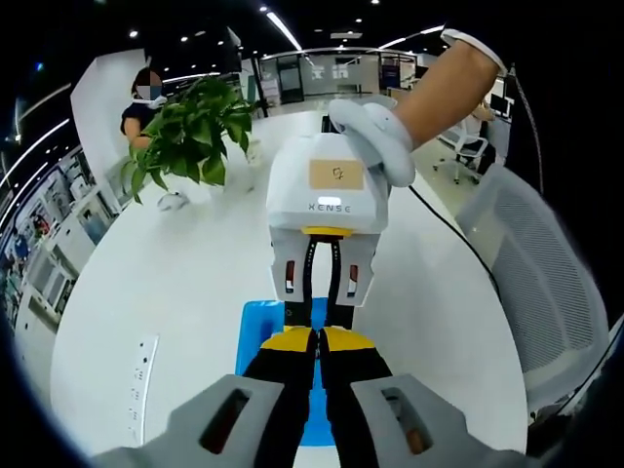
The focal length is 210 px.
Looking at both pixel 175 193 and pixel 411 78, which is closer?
pixel 175 193

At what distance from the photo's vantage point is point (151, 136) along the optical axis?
0.35m

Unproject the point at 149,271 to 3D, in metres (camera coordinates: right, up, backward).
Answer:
(-0.378, -0.085, -0.350)

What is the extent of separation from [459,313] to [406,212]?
0.24 meters

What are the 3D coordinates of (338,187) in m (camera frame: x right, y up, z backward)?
(0.011, 0.023, -0.098)

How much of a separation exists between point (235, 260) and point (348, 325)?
266 millimetres

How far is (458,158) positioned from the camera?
1799 millimetres

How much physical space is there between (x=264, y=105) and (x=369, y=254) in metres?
1.72

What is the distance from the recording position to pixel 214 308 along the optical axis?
0.28 metres

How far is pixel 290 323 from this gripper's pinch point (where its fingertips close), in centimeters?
5.3

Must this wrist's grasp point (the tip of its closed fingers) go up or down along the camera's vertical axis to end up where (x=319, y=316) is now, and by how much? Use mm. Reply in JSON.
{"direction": "down", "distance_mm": 46}

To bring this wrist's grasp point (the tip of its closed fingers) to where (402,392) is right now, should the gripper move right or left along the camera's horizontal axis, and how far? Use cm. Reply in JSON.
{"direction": "right", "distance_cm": 2.3}

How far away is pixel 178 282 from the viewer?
1.069 ft

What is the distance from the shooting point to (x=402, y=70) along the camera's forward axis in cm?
384.7

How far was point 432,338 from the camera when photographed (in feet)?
0.71

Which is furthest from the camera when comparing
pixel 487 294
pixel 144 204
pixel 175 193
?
pixel 144 204

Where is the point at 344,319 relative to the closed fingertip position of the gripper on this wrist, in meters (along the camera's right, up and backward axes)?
(0.020, -0.012, -0.043)

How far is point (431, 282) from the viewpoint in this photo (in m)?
0.28

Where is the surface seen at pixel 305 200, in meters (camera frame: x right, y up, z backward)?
(-0.005, 0.016, -0.099)

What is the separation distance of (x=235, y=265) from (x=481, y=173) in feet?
8.30

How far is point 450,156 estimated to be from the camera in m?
2.20

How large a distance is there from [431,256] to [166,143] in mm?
583

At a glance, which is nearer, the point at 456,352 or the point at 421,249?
the point at 456,352

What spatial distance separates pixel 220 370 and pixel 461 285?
38.1 centimetres

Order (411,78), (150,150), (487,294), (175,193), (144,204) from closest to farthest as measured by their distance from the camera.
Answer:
(487,294)
(150,150)
(175,193)
(144,204)
(411,78)

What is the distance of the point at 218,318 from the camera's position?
27.2 centimetres
